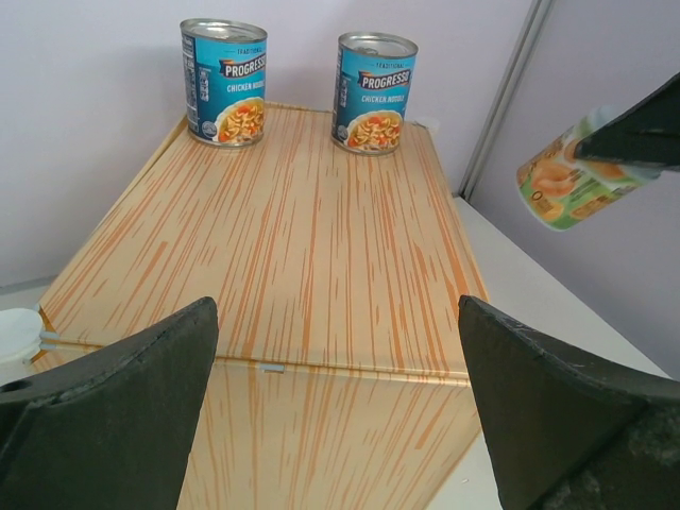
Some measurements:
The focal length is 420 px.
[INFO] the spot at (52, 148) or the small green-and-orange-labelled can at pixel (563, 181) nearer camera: The small green-and-orange-labelled can at pixel (563, 181)
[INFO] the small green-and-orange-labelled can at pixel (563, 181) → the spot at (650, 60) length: 52.4 cm
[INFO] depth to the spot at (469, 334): 13.7 cm
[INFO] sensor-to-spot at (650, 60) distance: 67.0 cm
